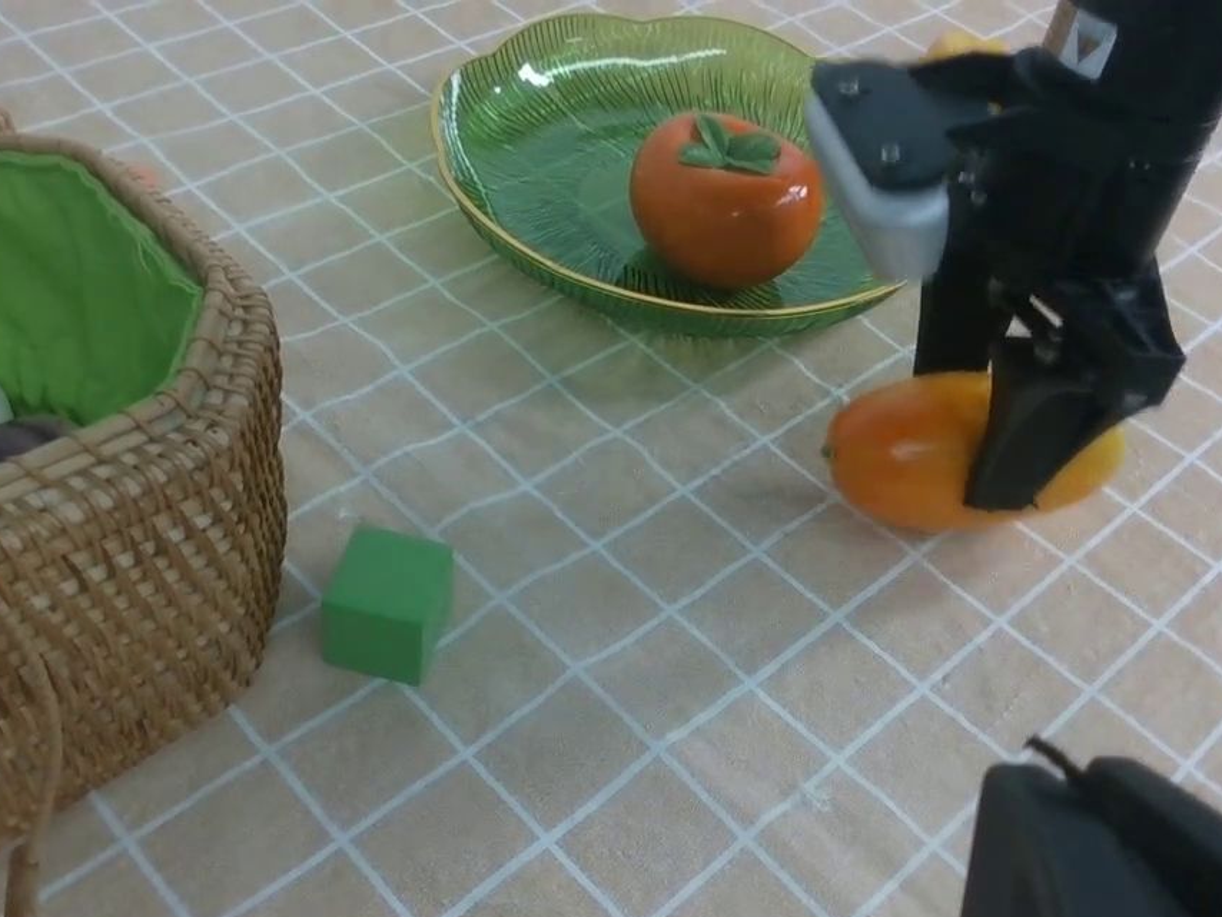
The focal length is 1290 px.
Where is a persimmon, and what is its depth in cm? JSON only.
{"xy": [727, 200], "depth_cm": 56.2}
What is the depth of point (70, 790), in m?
0.387
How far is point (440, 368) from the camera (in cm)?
57.5
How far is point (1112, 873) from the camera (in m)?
0.092
